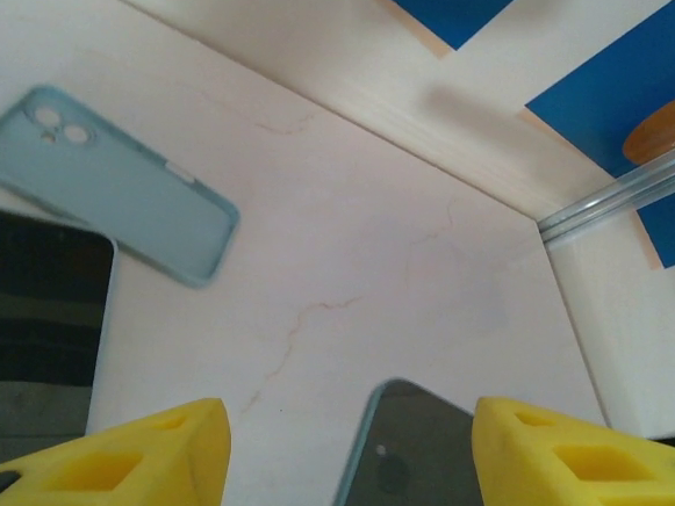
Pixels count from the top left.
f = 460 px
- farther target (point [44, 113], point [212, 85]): Point [212, 85].
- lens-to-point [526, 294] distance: 0.602 m.
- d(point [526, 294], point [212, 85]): 0.461 m.
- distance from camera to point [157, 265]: 0.284 m.
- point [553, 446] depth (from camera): 0.069 m.
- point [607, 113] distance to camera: 0.543 m.
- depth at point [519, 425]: 0.076 m.
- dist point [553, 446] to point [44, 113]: 0.323 m.
